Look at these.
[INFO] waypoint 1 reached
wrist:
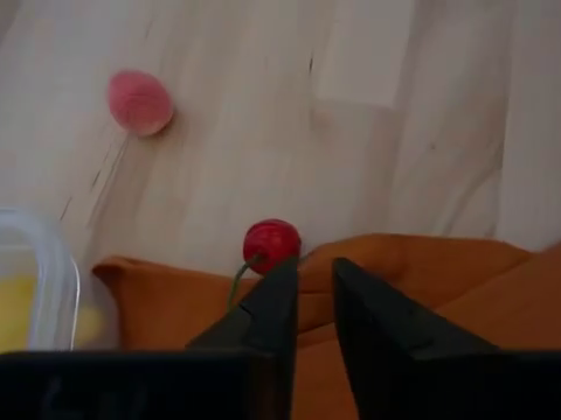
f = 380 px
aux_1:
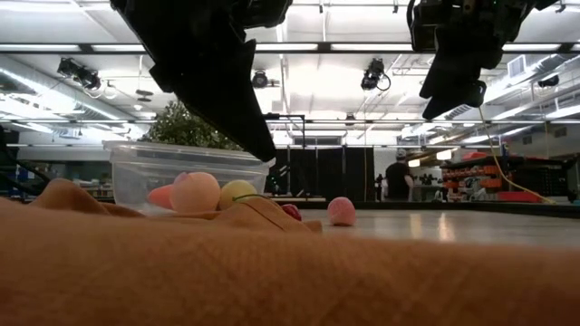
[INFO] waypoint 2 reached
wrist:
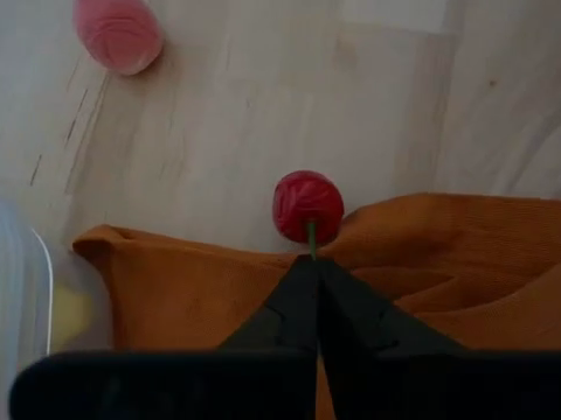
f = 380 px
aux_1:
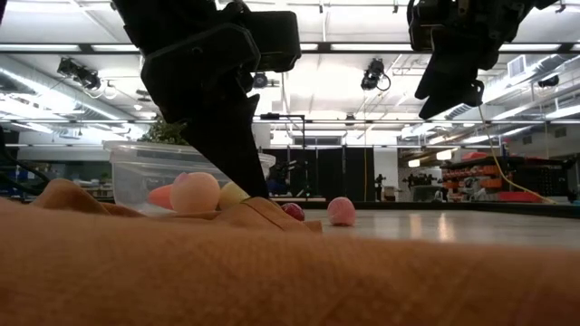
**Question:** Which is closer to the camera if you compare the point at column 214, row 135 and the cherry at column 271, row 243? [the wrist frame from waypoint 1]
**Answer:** Of the two, the point at column 214, row 135 and the cherry at column 271, row 243, the one nearest the camera is the cherry at column 271, row 243.

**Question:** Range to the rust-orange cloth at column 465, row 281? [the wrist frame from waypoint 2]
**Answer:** In camera coordinates, the rust-orange cloth at column 465, row 281 has a depth of 120 mm.

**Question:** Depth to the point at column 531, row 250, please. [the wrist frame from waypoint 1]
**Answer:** The point at column 531, row 250 lies at roughly 161 mm from the camera.

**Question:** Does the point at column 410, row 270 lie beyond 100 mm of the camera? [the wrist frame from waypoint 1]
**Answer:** yes

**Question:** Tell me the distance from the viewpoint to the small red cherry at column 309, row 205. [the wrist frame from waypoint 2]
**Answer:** The scene depth at the small red cherry at column 309, row 205 is 122 mm.

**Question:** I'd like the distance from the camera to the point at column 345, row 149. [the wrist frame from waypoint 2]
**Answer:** In camera coordinates, the point at column 345, row 149 has a depth of 145 mm.

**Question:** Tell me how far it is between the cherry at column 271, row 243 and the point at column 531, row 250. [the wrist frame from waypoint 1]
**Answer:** Measured in 3D, the distance from the cherry at column 271, row 243 to the point at column 531, row 250 is 112 mm.

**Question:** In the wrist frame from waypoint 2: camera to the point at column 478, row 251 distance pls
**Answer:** The estimated depth of the point at column 478, row 251 from the camera is 124 mm.

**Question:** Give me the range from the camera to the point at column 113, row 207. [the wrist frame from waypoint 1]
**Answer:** Seen from the camera, the point at column 113, row 207 lies at a depth of 192 mm.

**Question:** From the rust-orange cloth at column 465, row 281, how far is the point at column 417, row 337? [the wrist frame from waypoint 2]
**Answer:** Going straight from the rust-orange cloth at column 465, row 281 to the point at column 417, row 337 covers 69 mm.

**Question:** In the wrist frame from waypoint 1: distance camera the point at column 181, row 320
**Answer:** Judging by eye, the point at column 181, row 320 is 151 mm from the camera.

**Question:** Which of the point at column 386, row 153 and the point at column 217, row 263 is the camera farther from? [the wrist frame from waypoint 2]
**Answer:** From the camera's viewpoint, the farther of the point at column 386, row 153 and the point at column 217, row 263 is the point at column 386, row 153.

